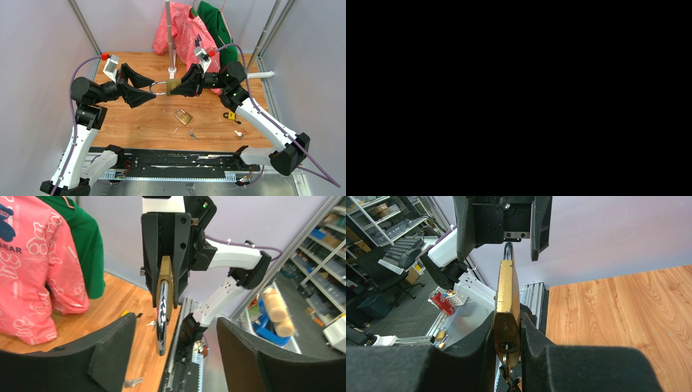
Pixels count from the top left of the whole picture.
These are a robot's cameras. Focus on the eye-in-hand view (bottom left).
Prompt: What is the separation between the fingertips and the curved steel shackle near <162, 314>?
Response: The curved steel shackle near <162, 314> is 0.6 inches away.

